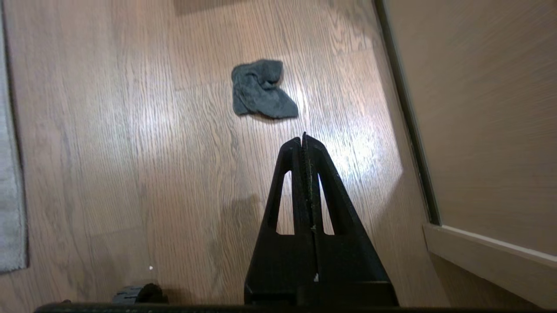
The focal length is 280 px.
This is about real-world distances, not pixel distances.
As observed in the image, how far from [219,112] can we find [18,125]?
0.482m

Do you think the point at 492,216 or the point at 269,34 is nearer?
the point at 492,216

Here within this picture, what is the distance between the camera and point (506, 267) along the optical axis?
35.8 cm

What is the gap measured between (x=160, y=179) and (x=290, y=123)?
319mm

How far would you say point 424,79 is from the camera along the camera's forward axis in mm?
515

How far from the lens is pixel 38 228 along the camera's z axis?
0.638m

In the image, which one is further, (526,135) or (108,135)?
(108,135)

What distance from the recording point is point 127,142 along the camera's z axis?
649 millimetres

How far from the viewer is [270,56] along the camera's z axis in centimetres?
65.9

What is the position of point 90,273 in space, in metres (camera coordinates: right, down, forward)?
(-0.417, 0.269, 0.622)

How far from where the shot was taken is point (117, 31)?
681 millimetres

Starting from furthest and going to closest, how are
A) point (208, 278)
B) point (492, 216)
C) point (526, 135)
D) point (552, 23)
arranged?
point (208, 278), point (492, 216), point (526, 135), point (552, 23)

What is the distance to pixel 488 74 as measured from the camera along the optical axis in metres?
0.362

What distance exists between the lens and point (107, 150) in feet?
2.129

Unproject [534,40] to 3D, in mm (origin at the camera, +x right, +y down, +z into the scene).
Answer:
(273, -120, 292)

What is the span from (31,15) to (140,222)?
58.5 cm

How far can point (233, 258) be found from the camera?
2.005ft

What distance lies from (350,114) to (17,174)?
0.781 m

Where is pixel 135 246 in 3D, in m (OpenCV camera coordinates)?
(-0.315, 0.207, 0.623)

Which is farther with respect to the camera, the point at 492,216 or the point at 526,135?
the point at 492,216

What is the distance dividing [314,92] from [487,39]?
34.6cm

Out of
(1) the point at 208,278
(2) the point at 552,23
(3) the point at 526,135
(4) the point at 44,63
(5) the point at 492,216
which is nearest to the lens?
(2) the point at 552,23

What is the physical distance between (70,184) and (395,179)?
2.410 feet
